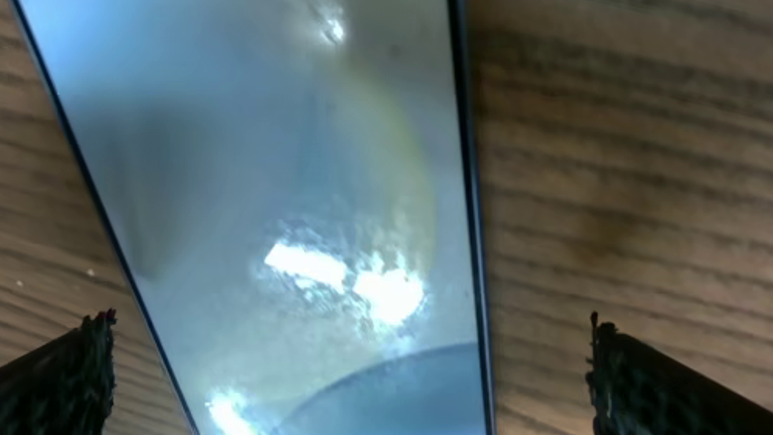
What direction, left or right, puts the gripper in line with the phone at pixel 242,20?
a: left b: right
a: left
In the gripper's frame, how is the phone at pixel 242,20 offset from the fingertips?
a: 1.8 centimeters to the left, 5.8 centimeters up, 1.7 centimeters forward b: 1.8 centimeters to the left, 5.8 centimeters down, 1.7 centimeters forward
a: 1.8 centimeters to the left, 5.8 centimeters up, 1.7 centimeters forward
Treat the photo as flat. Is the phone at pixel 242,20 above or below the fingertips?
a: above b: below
a: above
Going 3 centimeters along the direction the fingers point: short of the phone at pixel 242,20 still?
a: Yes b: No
b: No
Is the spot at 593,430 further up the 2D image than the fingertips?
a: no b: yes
a: no
